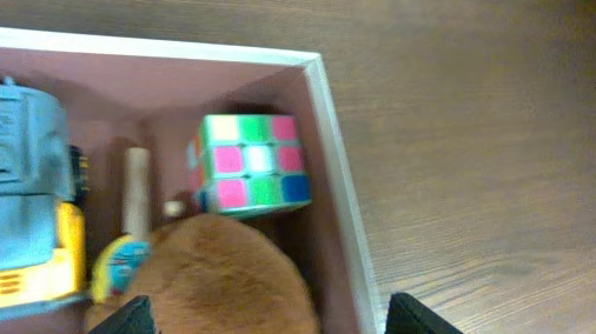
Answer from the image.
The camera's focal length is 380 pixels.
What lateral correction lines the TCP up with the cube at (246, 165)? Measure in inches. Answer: 0.6 in left to line up with the cube at (246, 165).
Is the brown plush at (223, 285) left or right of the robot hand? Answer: Confirmed: left.
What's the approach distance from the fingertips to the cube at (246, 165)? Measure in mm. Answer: Roughly 127 mm.
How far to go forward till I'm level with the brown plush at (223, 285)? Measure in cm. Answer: Roughly 5.7 cm ahead of the tips.
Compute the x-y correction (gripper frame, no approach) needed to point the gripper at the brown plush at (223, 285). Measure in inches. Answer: The alignment correction needed for the brown plush at (223, 285) in the gripper's own frame is 0.9 in left and 1.6 in down.
